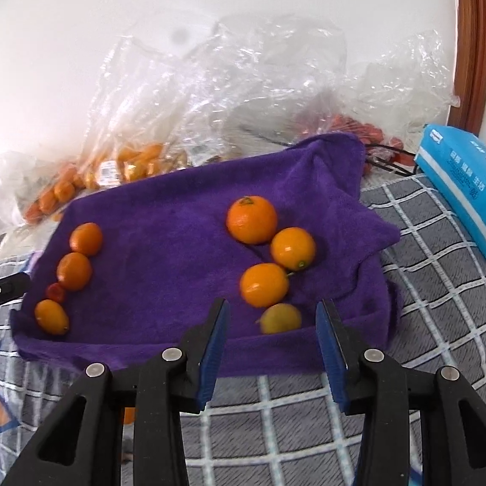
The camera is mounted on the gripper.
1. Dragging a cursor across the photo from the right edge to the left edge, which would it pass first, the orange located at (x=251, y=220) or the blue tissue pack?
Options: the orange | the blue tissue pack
the blue tissue pack
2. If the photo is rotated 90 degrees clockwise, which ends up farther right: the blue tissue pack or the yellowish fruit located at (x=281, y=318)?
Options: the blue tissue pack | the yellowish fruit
the blue tissue pack
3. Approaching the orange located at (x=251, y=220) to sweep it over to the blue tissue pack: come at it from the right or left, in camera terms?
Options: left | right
left
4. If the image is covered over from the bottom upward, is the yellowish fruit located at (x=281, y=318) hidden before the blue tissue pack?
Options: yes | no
yes
